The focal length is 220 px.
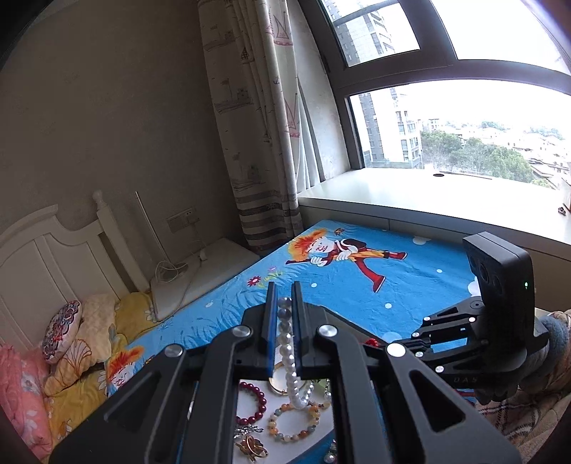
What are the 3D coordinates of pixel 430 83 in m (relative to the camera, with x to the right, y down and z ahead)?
(0.585, -0.611, 0.581)

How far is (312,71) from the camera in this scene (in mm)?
824

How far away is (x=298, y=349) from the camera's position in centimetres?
7.6

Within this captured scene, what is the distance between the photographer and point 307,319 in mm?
90

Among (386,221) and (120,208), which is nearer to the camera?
(386,221)

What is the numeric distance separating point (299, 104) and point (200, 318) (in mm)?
788

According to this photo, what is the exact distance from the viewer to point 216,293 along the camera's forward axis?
0.536m

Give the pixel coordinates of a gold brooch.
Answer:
[250, 448]

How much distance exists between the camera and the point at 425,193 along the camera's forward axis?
0.573 m

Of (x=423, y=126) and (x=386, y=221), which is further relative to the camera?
(x=423, y=126)

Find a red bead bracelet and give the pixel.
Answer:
(262, 400)

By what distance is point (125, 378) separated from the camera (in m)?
0.308

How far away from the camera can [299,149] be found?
31.69 inches

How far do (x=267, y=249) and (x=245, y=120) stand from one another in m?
0.617

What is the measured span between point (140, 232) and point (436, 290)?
1232 mm

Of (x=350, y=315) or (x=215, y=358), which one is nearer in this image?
(x=215, y=358)

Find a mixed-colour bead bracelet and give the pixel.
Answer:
[293,421]

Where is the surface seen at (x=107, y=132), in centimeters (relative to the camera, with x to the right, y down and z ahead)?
(-90.5, -52.4, 76.1)

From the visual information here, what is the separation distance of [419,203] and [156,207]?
1157mm

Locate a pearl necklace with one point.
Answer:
(287,343)

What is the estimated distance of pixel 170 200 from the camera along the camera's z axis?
1056mm
